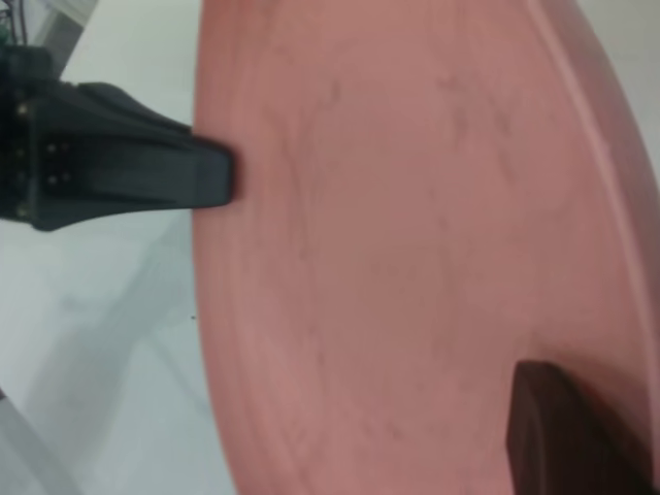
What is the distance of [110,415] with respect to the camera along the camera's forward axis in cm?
50.9

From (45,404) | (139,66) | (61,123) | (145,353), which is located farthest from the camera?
(139,66)

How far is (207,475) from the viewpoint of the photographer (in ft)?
1.39

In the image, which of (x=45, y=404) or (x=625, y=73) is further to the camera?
(x=45, y=404)

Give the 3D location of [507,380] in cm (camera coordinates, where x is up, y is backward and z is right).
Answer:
(-2.6, -13.1, 3.8)

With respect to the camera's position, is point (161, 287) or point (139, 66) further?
point (139, 66)

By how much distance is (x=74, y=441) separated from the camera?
527 millimetres

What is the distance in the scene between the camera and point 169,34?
0.65m

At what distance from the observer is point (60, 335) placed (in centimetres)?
59.6

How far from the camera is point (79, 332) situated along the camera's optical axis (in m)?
0.58

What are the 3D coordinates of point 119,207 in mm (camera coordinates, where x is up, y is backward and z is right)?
(18, -256, -83)

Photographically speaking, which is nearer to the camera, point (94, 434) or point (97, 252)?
point (94, 434)

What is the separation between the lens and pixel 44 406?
0.57 m

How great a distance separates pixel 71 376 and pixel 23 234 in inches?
9.25

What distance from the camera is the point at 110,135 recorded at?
24.6 cm

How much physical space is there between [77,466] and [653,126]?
47.7 centimetres

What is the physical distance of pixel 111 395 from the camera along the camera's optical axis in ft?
1.70

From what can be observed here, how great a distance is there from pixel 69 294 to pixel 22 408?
11.4cm

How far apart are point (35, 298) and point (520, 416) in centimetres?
62.9

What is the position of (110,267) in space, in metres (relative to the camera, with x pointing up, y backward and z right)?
(-0.014, -0.582, -0.197)

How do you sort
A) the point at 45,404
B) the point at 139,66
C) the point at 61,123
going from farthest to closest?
the point at 139,66
the point at 45,404
the point at 61,123

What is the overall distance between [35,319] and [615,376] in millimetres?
631

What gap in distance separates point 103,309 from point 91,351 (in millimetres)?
38
